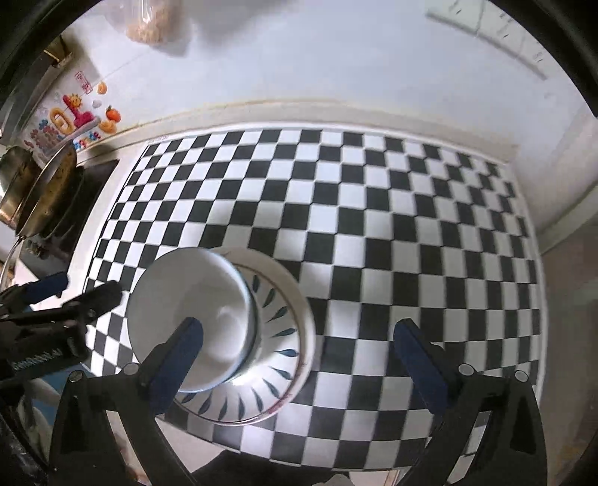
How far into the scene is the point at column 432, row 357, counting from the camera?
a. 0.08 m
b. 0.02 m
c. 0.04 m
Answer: a
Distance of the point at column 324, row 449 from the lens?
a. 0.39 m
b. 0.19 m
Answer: b
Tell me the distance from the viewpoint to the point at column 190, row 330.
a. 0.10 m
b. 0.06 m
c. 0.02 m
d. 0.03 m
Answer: a
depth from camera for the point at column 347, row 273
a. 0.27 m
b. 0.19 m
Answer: a
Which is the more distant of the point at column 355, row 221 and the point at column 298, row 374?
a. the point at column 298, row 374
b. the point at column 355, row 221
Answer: b
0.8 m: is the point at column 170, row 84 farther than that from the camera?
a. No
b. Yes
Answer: a
